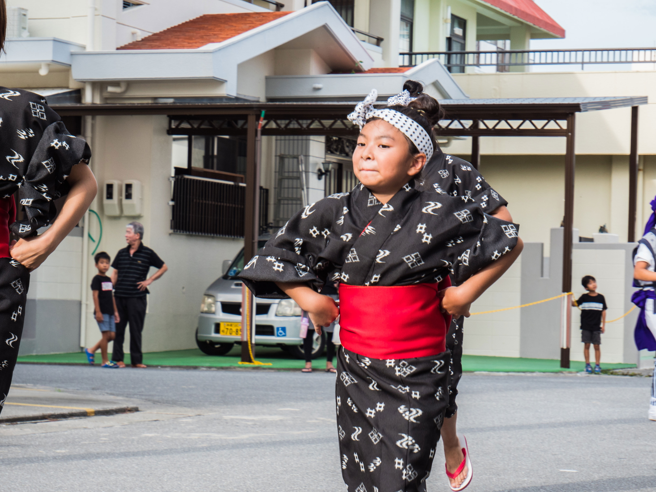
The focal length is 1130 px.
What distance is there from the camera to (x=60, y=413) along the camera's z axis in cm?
899

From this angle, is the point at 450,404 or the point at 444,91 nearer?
the point at 450,404

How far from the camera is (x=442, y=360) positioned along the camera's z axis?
3644 mm

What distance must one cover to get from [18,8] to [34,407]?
366 inches

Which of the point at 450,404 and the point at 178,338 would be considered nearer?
the point at 450,404

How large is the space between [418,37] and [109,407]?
66.6 feet

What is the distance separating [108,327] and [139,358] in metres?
0.62

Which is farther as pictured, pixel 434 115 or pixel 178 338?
pixel 178 338

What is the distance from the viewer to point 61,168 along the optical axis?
3540mm

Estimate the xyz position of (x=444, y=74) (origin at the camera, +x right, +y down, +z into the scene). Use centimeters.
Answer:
(219, -322, 2125)

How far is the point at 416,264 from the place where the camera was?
3517 mm

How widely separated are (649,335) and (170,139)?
10.7 m

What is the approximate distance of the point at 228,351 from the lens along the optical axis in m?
17.7

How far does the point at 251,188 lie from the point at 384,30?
8.82m

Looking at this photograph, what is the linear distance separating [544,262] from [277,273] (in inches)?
609

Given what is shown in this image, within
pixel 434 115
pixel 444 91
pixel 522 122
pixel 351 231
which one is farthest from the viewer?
pixel 444 91

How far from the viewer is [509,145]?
2571cm

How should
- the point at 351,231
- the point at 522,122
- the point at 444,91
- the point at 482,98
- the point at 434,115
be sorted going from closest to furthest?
1. the point at 351,231
2. the point at 434,115
3. the point at 522,122
4. the point at 444,91
5. the point at 482,98

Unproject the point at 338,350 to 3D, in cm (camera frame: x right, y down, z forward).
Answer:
(4, 35, 380)

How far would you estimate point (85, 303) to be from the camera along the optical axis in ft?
57.5

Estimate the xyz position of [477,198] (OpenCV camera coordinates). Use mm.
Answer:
(681, -215, 5132)

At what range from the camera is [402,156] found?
3.65 m

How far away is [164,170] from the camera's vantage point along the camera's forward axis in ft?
59.0
